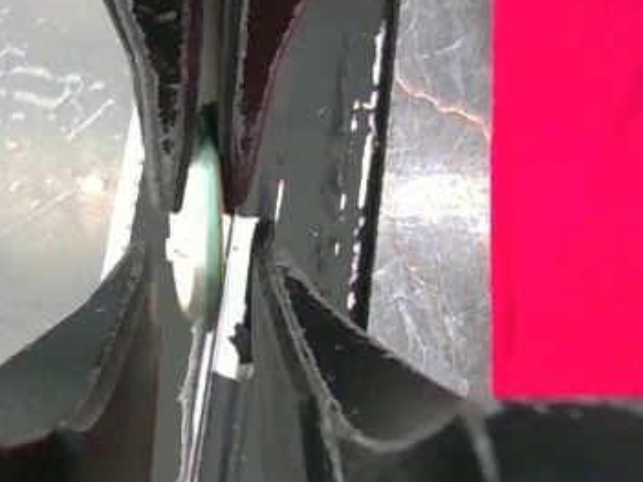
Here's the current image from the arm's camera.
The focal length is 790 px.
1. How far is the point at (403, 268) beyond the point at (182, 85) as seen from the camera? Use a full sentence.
The point at (403, 268) is more remote from the camera than the point at (182, 85) by 8.0 inches.
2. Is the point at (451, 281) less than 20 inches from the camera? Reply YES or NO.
YES
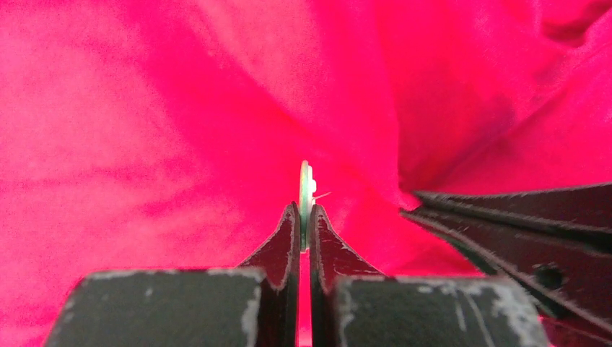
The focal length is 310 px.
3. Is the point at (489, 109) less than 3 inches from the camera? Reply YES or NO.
NO
